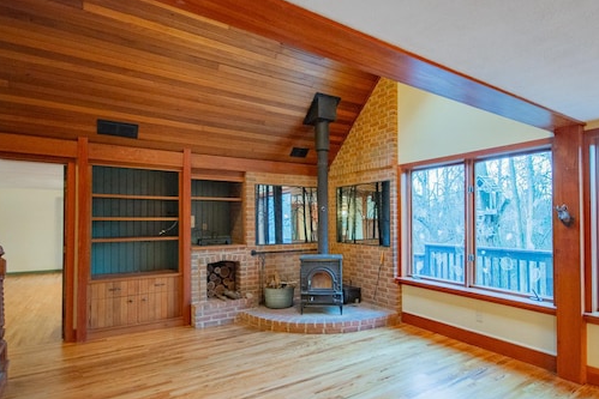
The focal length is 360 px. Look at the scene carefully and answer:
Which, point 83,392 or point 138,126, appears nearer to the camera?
point 83,392

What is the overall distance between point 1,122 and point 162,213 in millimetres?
2106

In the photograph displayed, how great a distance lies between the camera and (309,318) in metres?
4.64

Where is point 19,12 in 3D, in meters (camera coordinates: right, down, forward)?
(-2.31, -1.54, 3.27)

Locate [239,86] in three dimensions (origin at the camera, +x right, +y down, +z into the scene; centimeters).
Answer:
(-70, -134, 450)

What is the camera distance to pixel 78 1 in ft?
10.7

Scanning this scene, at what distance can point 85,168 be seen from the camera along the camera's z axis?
15.0ft

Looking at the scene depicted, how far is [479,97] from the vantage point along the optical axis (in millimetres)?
2409

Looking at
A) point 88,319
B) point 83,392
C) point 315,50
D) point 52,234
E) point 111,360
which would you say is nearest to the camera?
point 315,50

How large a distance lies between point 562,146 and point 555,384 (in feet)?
6.82

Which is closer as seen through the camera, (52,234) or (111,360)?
(111,360)

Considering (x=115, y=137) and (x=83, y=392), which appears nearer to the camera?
(x=83, y=392)

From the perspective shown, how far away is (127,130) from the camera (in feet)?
15.1

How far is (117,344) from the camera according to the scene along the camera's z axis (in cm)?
431

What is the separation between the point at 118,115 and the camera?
4443 mm

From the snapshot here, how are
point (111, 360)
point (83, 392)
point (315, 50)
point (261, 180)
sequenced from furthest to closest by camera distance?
point (261, 180)
point (111, 360)
point (83, 392)
point (315, 50)

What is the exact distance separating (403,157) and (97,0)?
366 centimetres

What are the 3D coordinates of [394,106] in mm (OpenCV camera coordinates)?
(1313, -1276, 4983)

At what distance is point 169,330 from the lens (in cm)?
484

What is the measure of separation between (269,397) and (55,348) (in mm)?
2836

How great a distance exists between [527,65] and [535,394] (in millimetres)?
2510

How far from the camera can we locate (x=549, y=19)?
1543 millimetres

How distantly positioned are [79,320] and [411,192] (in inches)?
175
